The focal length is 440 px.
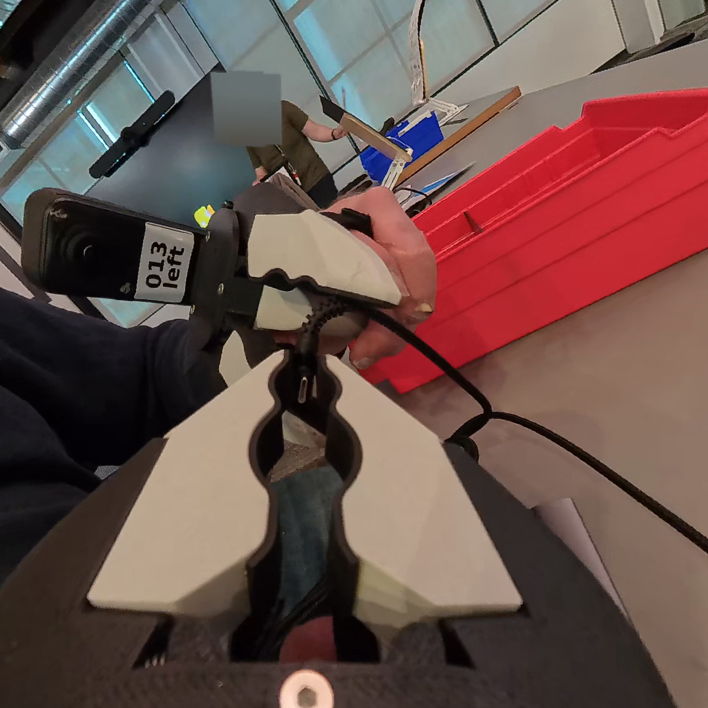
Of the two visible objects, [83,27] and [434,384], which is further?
[83,27]

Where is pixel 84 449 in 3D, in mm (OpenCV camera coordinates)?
(-262, 94, 389)

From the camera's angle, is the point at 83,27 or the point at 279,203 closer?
the point at 279,203

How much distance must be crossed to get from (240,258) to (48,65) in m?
5.018

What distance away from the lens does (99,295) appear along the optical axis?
0.679 ft

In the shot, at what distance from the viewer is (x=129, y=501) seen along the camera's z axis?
73mm

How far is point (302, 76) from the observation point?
4.634m

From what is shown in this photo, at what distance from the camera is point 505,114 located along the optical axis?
5.226ft

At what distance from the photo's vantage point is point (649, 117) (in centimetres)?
40.0

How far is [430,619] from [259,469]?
4.4 cm

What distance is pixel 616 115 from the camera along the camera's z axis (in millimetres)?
446

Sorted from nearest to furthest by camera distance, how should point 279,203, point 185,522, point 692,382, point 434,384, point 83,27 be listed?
point 185,522 → point 279,203 → point 692,382 → point 434,384 → point 83,27

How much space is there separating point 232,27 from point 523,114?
13.874 ft

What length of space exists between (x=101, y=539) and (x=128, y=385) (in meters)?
0.389

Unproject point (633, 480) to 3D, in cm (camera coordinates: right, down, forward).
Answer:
(14.0, 6.7, 23.4)

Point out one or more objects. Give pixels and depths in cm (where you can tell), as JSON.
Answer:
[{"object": "metal usb-c plug", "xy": [307, 388]}, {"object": "red bin", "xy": [601, 227], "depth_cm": 35.1}, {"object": "grey bench", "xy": [687, 388], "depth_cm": 26.7}]

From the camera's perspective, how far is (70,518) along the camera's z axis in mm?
68

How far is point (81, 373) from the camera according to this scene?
0.382m
